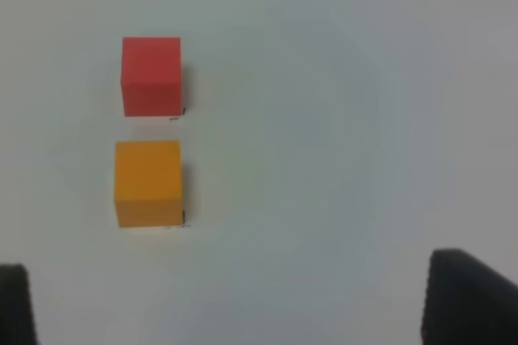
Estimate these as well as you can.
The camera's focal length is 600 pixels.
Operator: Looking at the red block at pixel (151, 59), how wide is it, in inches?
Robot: Close to 1.6 inches.
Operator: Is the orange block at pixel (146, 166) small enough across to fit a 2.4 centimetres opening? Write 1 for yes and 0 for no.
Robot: 0
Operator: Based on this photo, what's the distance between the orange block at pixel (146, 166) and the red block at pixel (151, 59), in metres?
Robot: Straight line: 0.086 metres.
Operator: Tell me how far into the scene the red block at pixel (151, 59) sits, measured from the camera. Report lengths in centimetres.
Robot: The camera is 42.0 centimetres from the red block at pixel (151, 59).
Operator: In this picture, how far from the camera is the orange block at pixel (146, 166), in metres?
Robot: That's 0.371 metres.
